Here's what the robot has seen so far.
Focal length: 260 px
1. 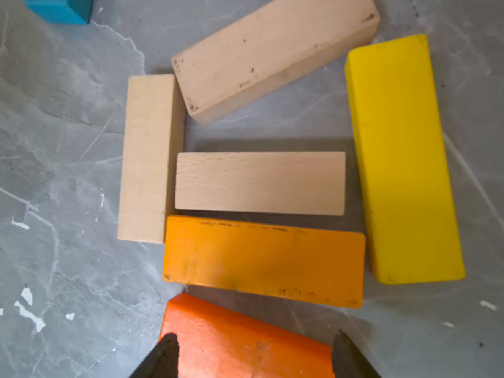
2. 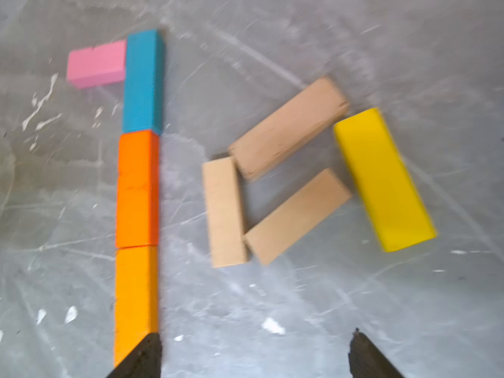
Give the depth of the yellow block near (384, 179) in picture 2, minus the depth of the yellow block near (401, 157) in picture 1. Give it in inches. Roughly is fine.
3 in.
